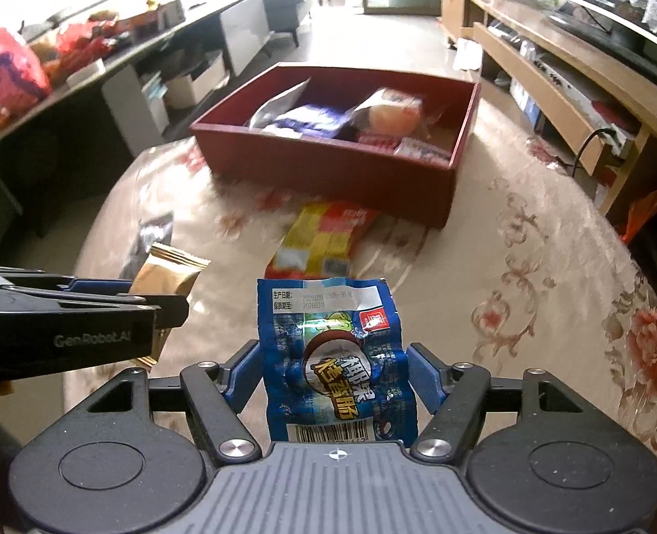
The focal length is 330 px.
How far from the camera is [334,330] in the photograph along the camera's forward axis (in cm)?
13.2

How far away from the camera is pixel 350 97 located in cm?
40.0

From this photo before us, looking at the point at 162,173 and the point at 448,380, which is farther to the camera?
the point at 162,173

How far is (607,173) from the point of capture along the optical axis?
1.100 ft

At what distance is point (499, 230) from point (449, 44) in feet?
5.405

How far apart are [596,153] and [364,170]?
0.322 meters

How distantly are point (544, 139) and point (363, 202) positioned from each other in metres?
0.591

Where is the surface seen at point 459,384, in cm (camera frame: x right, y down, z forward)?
(3.5, 3.2, 8.1)

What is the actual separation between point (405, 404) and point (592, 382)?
18.2cm

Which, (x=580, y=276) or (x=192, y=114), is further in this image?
(x=192, y=114)

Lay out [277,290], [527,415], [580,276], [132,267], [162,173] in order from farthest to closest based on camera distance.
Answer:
[162,173] → [132,267] → [580,276] → [277,290] → [527,415]

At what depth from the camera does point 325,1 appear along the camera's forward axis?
2585 millimetres

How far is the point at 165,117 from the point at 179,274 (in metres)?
0.839

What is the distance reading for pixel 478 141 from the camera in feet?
1.154

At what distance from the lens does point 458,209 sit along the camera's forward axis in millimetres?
293

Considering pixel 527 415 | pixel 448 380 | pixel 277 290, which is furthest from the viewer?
pixel 277 290

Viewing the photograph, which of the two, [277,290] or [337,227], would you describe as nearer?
[277,290]

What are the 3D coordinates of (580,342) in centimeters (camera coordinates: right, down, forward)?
(19.7, 5.8, 20.2)

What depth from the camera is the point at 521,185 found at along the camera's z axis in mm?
302

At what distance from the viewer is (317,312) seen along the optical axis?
13.6 cm

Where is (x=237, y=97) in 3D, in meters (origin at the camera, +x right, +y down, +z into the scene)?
(-0.114, -0.211, 0.369)

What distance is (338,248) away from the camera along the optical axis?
25.6 cm

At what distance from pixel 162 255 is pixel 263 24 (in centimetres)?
161.5
